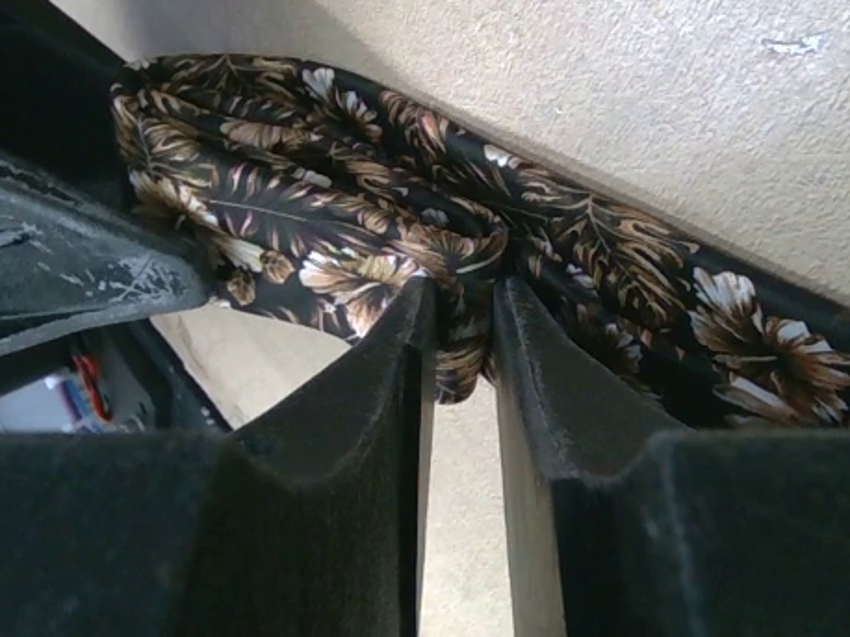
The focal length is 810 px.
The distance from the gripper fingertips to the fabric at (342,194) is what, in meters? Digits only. 0.029
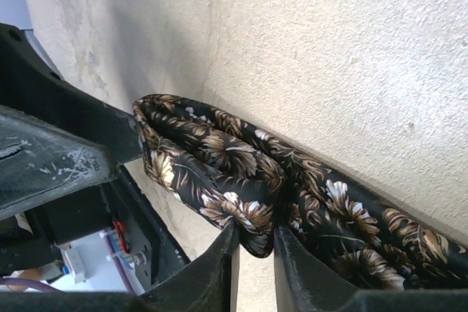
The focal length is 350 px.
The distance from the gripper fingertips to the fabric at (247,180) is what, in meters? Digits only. 0.025
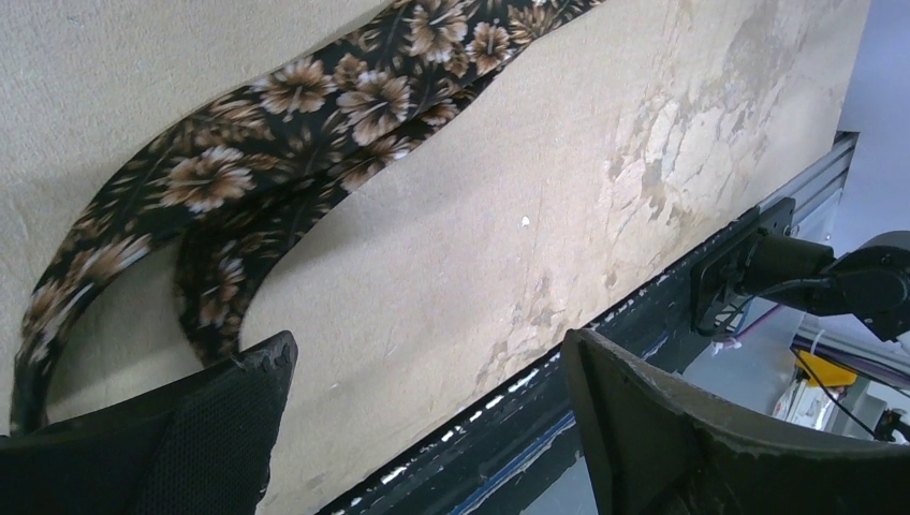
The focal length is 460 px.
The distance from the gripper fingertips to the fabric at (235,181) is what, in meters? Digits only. 0.079
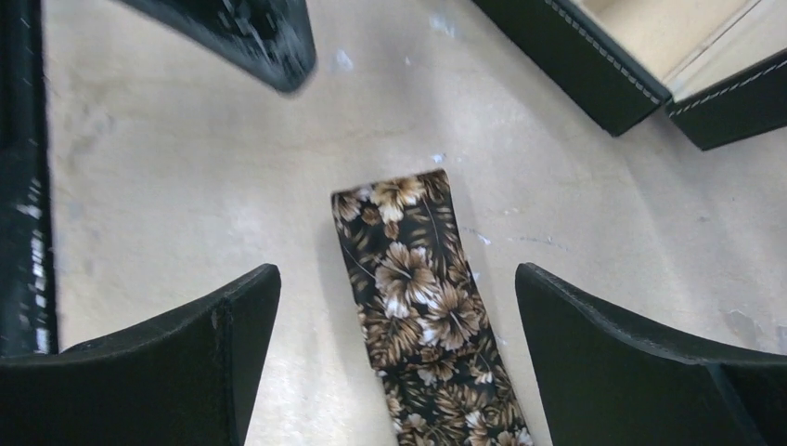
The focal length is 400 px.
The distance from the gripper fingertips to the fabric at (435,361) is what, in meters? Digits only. 0.060
